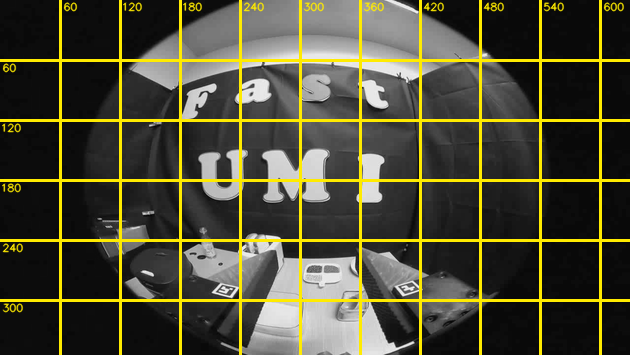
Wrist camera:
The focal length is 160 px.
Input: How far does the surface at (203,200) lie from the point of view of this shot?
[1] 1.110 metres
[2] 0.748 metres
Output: 2
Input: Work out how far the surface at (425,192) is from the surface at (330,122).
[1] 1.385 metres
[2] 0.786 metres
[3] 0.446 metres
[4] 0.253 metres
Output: 2
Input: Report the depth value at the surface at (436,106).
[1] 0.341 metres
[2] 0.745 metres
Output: 2
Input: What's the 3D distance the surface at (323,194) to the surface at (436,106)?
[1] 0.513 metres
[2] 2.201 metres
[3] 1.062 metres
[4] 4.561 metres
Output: 3
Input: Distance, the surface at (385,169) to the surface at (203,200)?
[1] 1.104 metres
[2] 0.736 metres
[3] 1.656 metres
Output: 1
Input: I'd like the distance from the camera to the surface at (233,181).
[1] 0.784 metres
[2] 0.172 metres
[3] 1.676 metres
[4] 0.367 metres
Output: 1
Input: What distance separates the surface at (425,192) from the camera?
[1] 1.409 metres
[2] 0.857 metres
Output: 2
